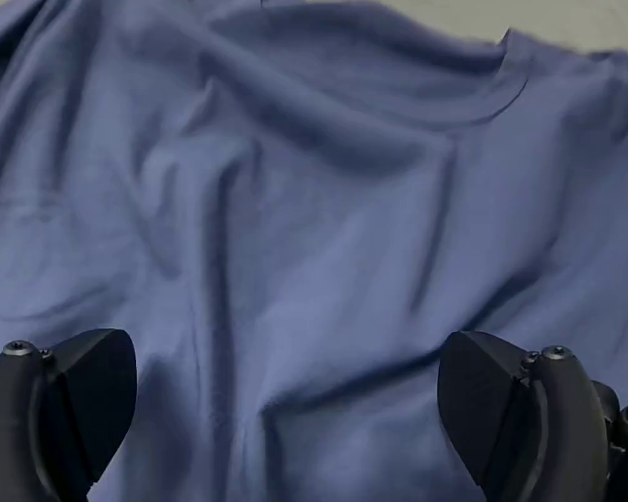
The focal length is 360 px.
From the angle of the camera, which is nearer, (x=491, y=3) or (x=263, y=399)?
(x=263, y=399)

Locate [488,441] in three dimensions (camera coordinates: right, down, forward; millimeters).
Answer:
(42, 49, 76)

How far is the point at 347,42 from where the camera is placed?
0.549ft

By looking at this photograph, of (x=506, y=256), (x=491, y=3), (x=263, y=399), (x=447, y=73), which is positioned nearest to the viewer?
(x=263, y=399)

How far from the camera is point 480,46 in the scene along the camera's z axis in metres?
0.177

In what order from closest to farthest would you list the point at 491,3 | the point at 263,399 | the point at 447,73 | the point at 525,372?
the point at 525,372 → the point at 263,399 → the point at 447,73 → the point at 491,3

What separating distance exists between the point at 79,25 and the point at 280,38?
0.113 meters

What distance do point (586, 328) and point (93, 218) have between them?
231 millimetres

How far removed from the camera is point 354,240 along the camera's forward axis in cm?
14.0

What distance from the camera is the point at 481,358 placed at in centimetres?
9.1

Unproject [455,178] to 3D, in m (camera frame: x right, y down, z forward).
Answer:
(0.064, -0.031, 0.152)

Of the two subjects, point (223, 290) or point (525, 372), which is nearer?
point (525, 372)

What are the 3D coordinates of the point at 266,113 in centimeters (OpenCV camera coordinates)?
(-2.1, -6.0, 14.7)

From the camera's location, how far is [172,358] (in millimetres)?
117

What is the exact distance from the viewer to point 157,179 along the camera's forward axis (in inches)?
5.24

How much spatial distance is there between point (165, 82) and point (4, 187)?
93 mm

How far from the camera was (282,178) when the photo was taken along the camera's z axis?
0.475 feet

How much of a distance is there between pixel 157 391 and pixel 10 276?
0.252 ft

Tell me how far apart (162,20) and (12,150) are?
0.102m

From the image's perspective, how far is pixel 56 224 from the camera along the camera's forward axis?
0.123 metres

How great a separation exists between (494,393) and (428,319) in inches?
2.09

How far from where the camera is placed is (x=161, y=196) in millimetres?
132
